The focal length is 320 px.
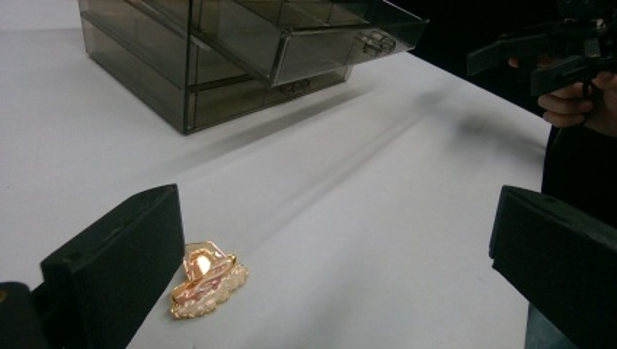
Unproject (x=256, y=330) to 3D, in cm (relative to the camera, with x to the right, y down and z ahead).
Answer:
(-2.4, 7.2, 14.5)

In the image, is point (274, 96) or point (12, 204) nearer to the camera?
point (12, 204)

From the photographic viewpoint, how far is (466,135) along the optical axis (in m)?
0.382

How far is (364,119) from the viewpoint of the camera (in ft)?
1.101

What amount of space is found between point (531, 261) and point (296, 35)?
5.31 inches

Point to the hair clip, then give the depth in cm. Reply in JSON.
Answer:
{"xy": [207, 282], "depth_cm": 14.6}

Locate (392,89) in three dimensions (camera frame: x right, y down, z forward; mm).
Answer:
(112, -115, 425)

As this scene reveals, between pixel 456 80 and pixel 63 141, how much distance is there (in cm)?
55.3

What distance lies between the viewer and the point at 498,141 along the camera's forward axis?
0.398 metres

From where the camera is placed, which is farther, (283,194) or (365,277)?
(283,194)

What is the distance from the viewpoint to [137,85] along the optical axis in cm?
23.7

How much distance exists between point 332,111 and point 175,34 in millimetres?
176

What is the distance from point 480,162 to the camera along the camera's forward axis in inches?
13.43

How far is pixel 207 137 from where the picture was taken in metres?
0.237

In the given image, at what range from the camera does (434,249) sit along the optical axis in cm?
21.9

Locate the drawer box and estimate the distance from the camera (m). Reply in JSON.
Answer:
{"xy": [240, 50], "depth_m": 0.172}

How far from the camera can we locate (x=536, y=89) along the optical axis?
27.9cm

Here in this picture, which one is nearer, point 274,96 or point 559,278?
point 559,278

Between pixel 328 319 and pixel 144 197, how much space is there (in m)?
0.117
